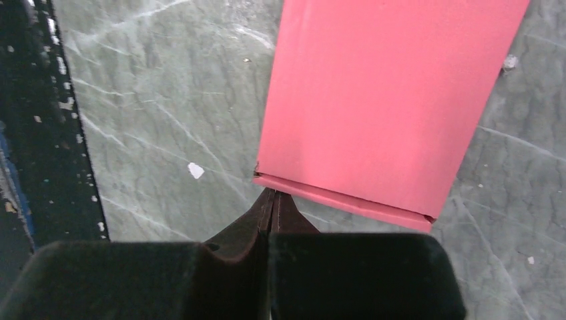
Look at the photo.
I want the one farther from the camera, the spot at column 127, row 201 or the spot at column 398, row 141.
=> The spot at column 127, row 201.
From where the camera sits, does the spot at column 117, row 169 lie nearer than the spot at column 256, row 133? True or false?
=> False.
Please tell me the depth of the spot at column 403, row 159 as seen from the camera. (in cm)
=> 11.8 centimetres.
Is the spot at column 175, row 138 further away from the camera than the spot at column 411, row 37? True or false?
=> True.
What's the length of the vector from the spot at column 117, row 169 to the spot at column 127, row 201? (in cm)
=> 2.2 centimetres.
